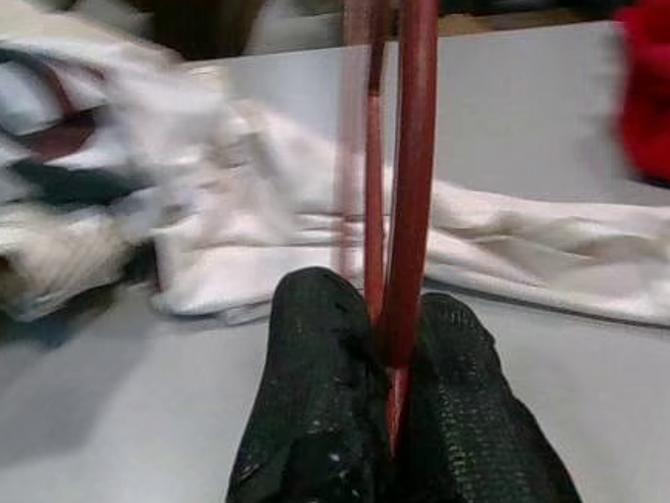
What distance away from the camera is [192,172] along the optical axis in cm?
32.7

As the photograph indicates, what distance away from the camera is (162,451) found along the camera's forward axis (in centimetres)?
20.8

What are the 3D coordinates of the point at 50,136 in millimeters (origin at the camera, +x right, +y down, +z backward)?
(-146, -59, -319)

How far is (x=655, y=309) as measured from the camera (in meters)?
0.250

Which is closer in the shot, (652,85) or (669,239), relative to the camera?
(669,239)

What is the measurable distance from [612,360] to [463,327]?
0.178 meters

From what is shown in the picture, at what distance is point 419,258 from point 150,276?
0.830ft

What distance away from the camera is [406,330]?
0.073 metres

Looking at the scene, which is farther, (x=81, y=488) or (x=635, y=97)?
(x=635, y=97)

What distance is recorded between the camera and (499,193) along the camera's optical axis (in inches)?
14.16

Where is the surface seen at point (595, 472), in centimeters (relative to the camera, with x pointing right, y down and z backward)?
(7.8, 6.7, -18.8)

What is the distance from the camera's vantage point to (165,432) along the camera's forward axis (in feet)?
0.707

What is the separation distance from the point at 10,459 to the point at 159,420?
0.167 ft

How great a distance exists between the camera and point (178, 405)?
22.6 centimetres

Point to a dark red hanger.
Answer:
(411,125)

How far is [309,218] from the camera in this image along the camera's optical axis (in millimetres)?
324

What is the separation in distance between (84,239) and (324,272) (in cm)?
20.6

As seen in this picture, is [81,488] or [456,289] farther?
[456,289]
